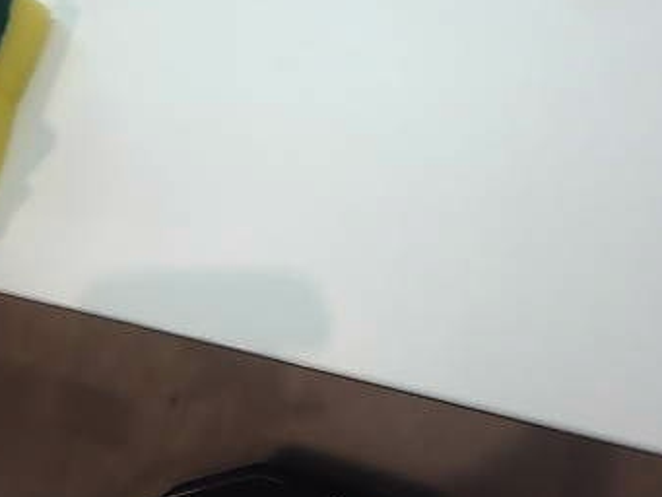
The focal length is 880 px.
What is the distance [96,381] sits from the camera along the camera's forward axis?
1216 millimetres

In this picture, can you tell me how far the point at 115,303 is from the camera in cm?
32.3

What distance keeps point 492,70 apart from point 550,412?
0.11 metres

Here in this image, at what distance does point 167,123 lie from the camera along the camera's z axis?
334 mm

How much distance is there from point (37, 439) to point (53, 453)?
34 mm

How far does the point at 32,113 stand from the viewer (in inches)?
14.10

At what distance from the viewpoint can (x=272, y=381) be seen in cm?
112.9

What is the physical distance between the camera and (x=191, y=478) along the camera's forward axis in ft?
3.71

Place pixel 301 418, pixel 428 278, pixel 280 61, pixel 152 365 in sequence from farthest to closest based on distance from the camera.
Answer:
pixel 152 365 > pixel 301 418 > pixel 280 61 > pixel 428 278

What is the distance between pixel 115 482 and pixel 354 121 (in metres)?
0.98

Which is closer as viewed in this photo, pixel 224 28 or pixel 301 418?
pixel 224 28

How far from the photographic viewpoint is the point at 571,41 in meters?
0.29

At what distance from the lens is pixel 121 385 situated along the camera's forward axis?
3.945 feet

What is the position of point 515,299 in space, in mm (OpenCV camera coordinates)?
(55, 16, 277)

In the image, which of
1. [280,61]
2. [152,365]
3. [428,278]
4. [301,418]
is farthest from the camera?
[152,365]

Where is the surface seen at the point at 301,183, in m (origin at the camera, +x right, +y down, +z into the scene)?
(-0.010, -0.023, 0.309)

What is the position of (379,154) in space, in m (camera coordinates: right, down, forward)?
(0.016, -0.032, 0.302)

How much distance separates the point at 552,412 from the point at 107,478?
1.01m

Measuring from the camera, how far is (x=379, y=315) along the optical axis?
0.949 ft

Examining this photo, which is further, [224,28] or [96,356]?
[96,356]

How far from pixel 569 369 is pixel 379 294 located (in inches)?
2.43

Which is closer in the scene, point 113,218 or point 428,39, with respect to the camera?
point 428,39

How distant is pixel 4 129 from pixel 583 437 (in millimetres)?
250
